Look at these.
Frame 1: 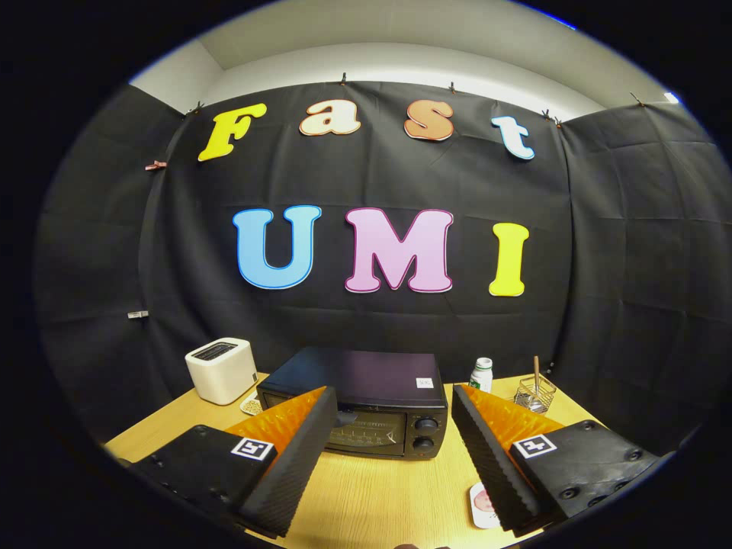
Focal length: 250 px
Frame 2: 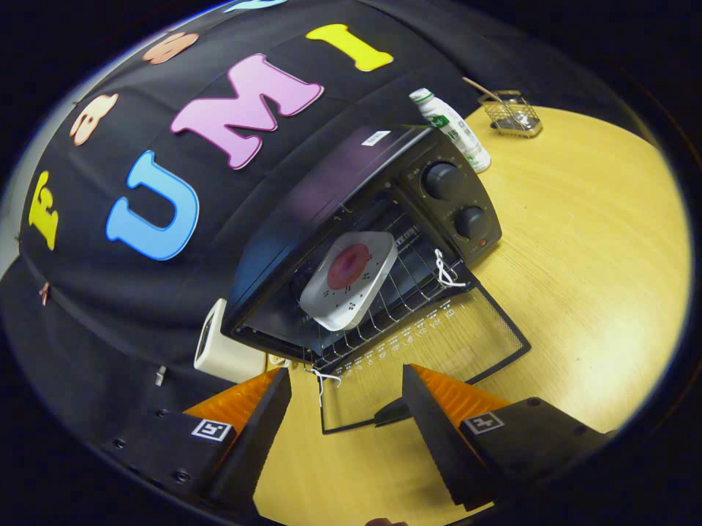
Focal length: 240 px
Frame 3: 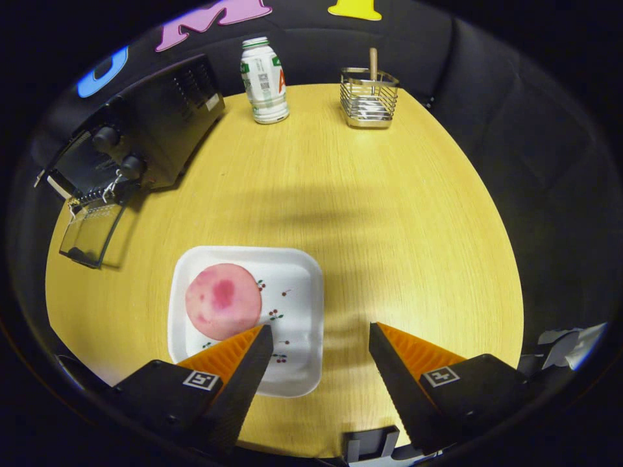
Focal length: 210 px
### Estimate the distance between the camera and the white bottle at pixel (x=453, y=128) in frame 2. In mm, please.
298 millimeters.

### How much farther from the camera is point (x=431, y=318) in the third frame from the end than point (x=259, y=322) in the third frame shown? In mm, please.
631 millimeters.

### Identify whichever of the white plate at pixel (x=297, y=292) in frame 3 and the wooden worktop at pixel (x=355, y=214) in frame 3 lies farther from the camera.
The wooden worktop.

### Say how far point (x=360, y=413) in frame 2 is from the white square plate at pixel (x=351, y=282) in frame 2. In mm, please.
202 millimeters.

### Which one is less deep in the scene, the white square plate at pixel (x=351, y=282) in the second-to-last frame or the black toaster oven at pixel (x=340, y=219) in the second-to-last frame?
The black toaster oven.

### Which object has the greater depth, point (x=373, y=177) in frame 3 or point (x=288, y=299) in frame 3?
Point (x=373, y=177) in frame 3.

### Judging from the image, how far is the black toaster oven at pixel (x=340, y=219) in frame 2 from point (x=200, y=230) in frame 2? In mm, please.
575 millimeters.

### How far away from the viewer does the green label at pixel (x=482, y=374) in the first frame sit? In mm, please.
461 millimeters.

